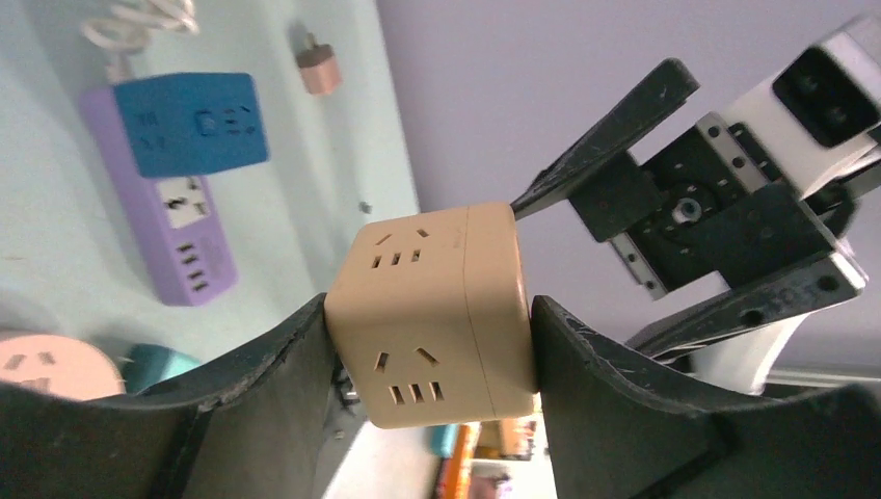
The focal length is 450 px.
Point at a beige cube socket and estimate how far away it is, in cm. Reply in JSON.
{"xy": [426, 307], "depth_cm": 11.9}
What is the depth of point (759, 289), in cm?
21.0
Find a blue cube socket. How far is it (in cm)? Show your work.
Pixel: (191, 111)
Opposite edges: (182, 73), (200, 173)
Size in pixels = √((200 - 182)² + (173 - 73)²) = 102 px
True size ≈ 5.7 cm
Depth = focal length · true size / size in pixels = 450 · 5.7 / 102 = 25.1 cm
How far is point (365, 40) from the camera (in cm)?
62.8
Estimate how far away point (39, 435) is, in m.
0.04
